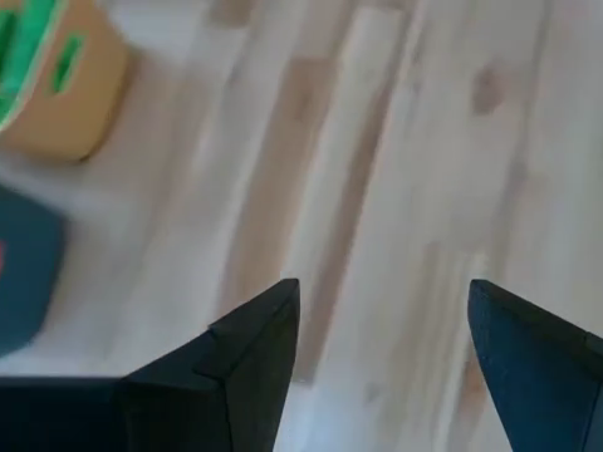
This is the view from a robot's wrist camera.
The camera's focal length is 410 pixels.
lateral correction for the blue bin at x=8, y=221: left
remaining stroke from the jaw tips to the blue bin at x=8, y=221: 6.1 in
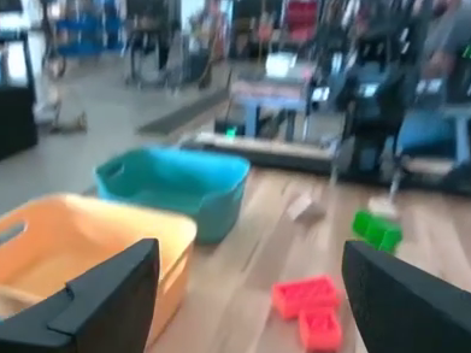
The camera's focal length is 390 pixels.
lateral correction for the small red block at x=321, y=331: right
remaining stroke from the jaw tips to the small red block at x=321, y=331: 7.9 in
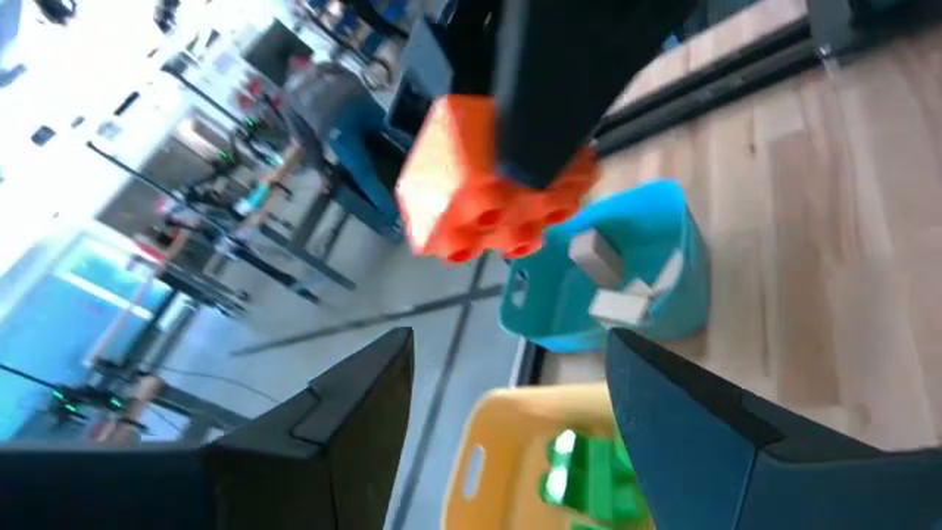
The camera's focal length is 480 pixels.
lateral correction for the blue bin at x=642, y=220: right
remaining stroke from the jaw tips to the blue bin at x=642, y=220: 15.6 in
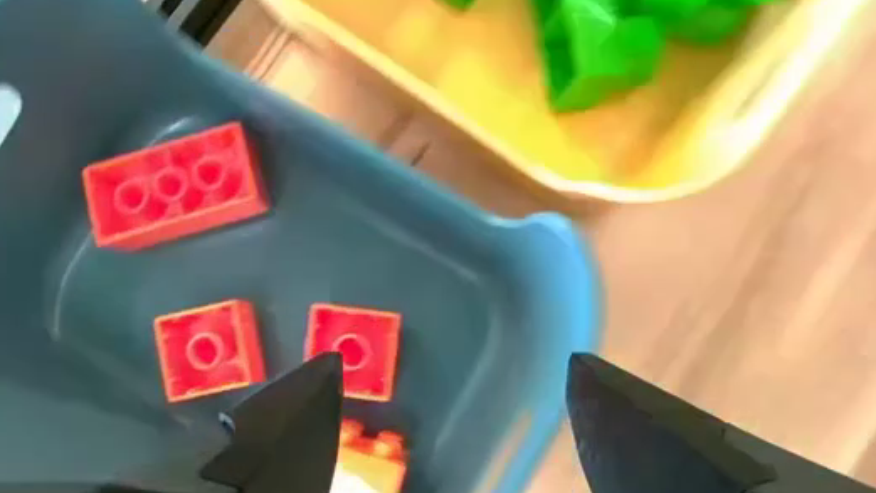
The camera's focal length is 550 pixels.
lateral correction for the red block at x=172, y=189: left
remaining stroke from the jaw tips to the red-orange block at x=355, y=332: 3.5 in
